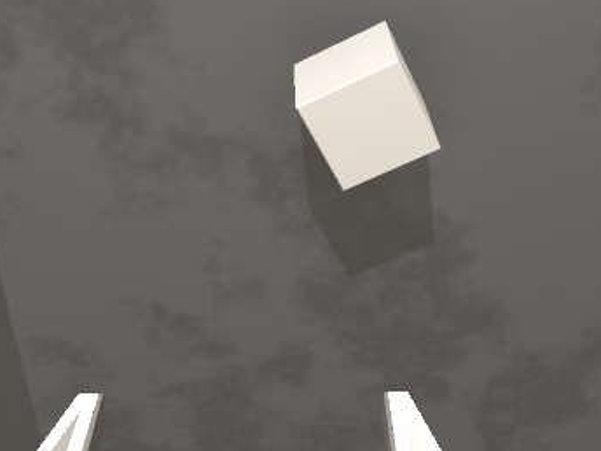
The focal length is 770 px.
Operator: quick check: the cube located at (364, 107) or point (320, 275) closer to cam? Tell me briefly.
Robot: Should be the cube located at (364, 107).
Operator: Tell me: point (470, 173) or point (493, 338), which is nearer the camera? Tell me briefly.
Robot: Point (470, 173), I think.
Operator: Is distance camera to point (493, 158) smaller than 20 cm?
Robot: Nope
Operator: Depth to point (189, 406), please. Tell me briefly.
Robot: Estimated at 46.8 cm.
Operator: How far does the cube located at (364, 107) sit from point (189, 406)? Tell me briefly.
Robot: 23.9 cm or so.
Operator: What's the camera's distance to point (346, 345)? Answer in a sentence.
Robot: I'd say 44.3 cm.
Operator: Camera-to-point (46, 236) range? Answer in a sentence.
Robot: Its depth is about 39.7 cm.
